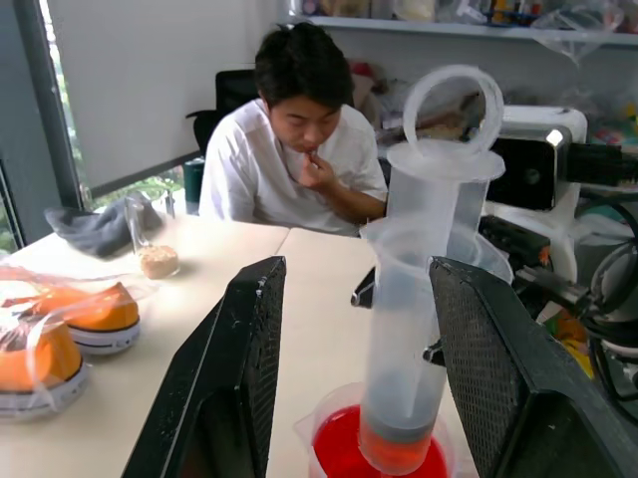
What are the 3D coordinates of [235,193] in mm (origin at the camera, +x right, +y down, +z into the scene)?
(-183, -105, 863)

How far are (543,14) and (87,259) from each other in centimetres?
149.0

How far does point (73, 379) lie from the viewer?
0.35 metres

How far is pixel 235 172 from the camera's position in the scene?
0.86 m

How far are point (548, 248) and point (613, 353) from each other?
0.20 meters

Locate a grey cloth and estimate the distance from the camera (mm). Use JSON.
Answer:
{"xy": [101, 227], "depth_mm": 611}

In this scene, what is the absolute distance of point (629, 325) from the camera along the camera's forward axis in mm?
267

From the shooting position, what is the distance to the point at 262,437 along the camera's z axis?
70 mm

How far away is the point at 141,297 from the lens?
42.0 cm

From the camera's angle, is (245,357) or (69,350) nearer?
(245,357)

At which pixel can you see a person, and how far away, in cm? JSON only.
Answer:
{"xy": [300, 139], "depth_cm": 82.7}

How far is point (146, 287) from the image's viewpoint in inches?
16.81

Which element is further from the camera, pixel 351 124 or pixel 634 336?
pixel 351 124

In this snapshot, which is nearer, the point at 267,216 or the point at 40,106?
the point at 40,106

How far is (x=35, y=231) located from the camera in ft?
2.57

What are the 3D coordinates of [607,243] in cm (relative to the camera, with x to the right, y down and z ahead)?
(17.2, 0.1, 23.1)

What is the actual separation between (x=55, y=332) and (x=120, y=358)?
88 millimetres

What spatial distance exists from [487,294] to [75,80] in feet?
3.06

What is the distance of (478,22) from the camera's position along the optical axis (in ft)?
4.39
